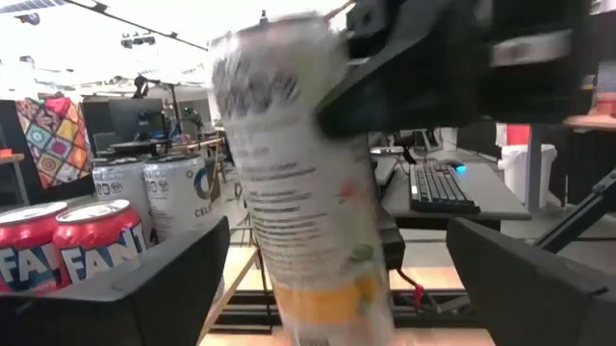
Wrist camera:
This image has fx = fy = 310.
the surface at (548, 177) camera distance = 288.1 cm
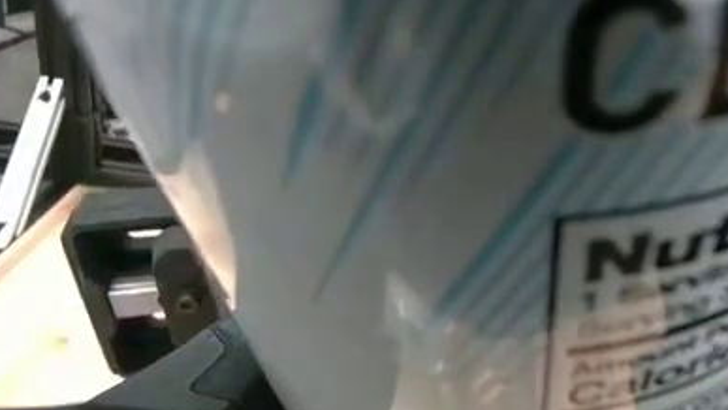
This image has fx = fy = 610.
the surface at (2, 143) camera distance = 69.4 cm
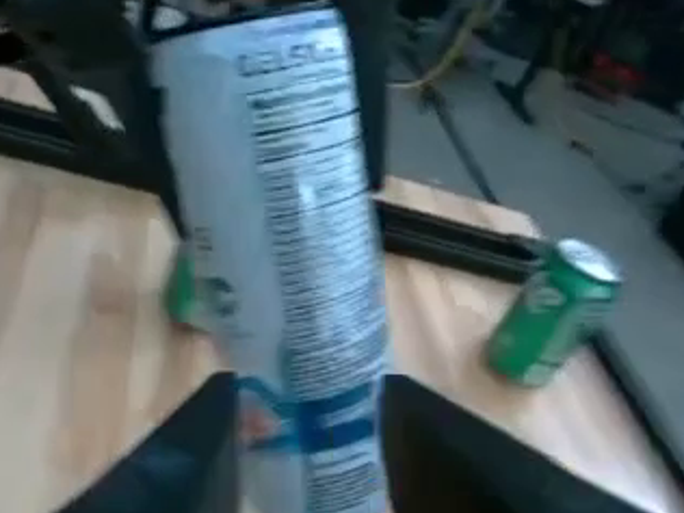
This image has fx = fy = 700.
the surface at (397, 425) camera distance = 9.5 cm
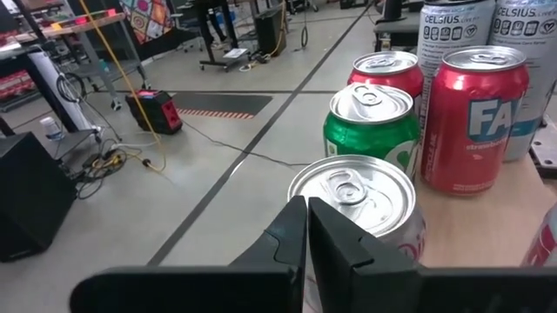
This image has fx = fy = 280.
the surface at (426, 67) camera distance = 26.6 cm
